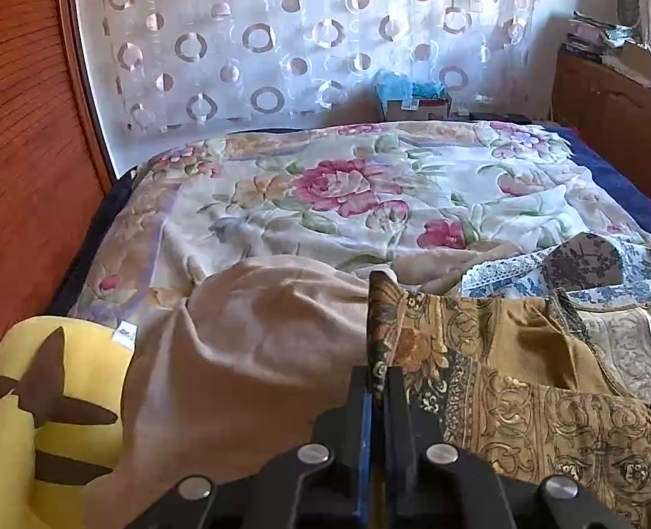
Give me the range from the camera to point (x=463, y=211).
A. 799 millimeters B. 208 millimeters C. 1564 millimeters D. 408 millimeters
A

Distance to the blue-and-white floral cloth located at (x=588, y=263) exceeds distance to the beige cloth located at (x=256, y=337) by how much?
A. 867 millimeters B. 218 millimeters C. 547 millimeters D. 345 millimeters
D

How far is point (x=213, y=128) away from the bed located at (x=356, y=189)?
A. 174 millimeters B. 1193 millimeters C. 331 millimeters D. 628 millimeters
B

